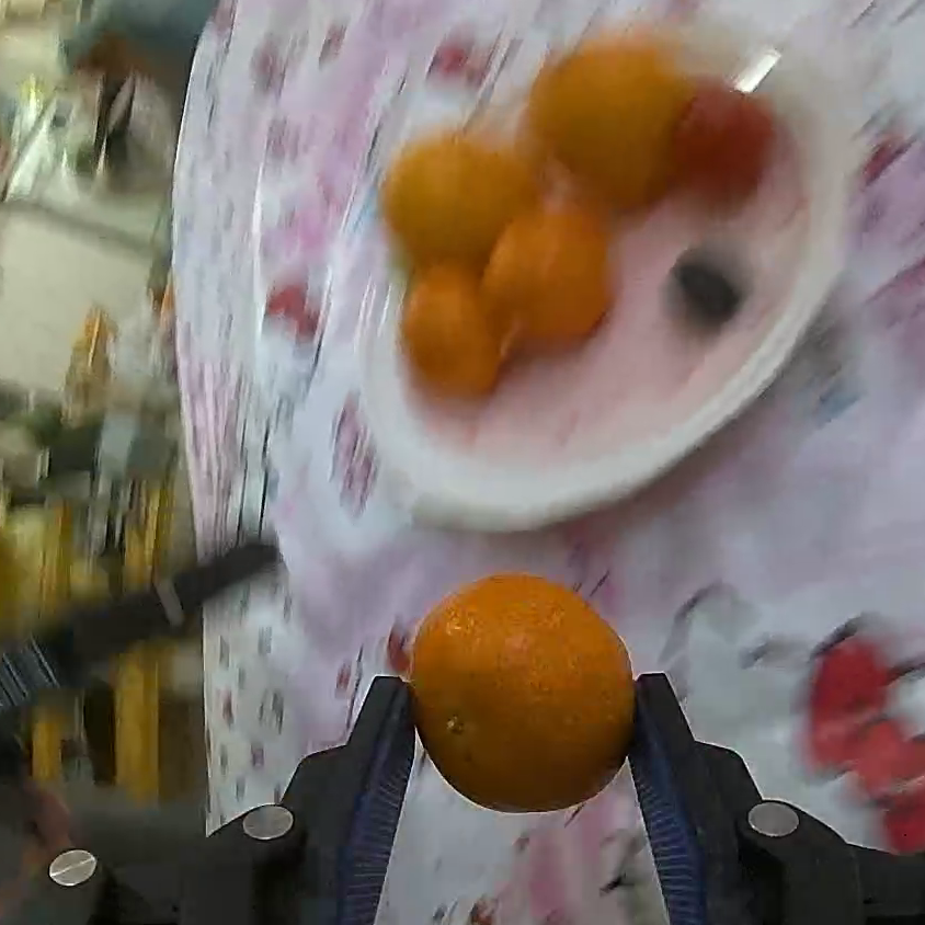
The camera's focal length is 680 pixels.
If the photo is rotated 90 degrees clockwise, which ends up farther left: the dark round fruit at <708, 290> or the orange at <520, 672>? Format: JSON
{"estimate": "the orange"}
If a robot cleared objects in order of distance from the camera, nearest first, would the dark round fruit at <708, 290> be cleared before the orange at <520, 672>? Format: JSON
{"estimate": "no"}
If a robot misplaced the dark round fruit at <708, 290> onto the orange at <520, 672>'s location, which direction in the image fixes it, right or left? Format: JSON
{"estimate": "right"}
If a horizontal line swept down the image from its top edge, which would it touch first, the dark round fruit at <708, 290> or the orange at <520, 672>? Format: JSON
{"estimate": "the dark round fruit"}
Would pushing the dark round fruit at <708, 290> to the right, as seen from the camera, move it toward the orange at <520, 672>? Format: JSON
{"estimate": "no"}
